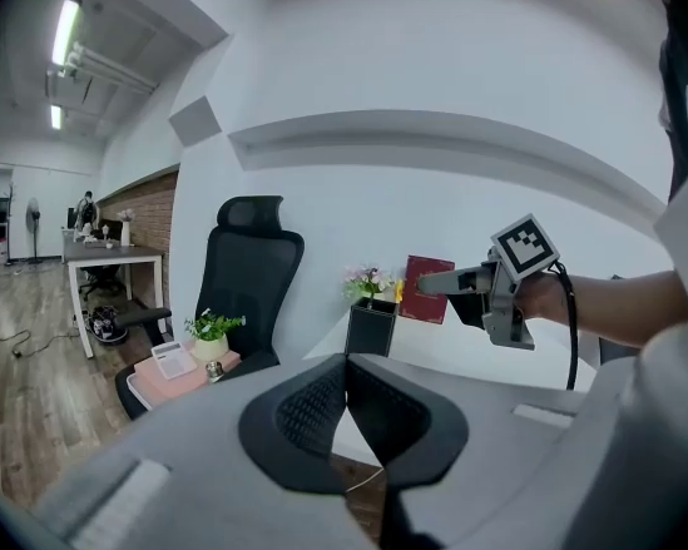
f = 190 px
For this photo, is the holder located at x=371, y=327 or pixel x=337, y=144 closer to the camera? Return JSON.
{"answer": "holder located at x=371, y=327"}
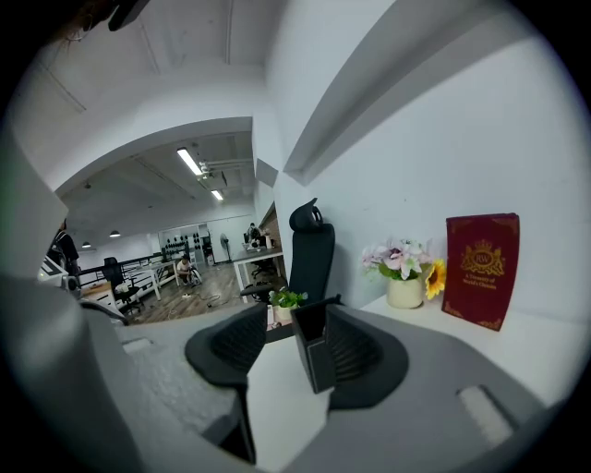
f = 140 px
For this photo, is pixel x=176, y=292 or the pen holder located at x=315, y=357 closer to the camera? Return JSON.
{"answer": "pen holder located at x=315, y=357"}
